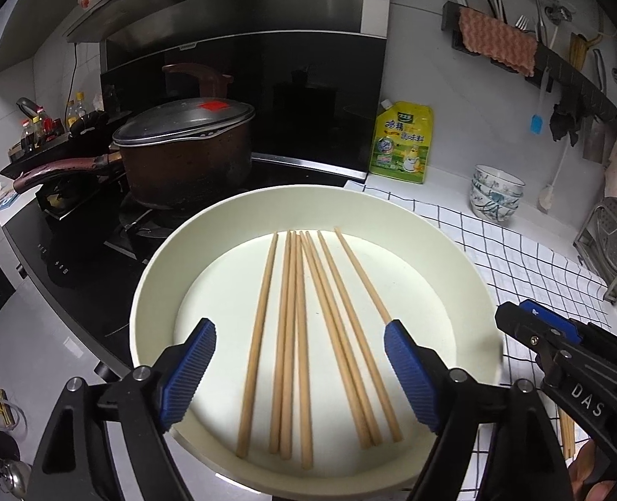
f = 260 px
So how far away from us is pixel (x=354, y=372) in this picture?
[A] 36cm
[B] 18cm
[B] 18cm
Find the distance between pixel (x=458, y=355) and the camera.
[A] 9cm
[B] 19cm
[B] 19cm
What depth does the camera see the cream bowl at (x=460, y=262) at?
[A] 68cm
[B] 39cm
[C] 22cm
[C] 22cm
